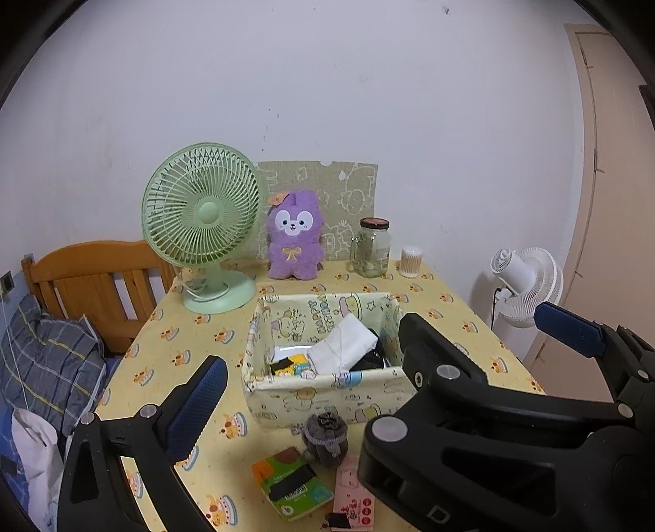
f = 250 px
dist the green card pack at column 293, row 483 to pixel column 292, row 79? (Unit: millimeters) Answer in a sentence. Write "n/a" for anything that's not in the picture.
The distance separating the green card pack at column 293, row 483 and pixel column 292, row 79 is roughly 777 millimeters.
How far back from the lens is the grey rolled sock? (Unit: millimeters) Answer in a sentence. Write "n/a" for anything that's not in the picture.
The range from the camera to the grey rolled sock is 208 millimeters.
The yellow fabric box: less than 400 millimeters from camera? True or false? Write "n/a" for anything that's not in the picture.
True.
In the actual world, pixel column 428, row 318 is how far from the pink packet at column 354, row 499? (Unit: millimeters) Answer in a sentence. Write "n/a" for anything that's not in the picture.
The 3D distance between pixel column 428, row 318 and the pink packet at column 354, row 499 comes to 374 millimeters.
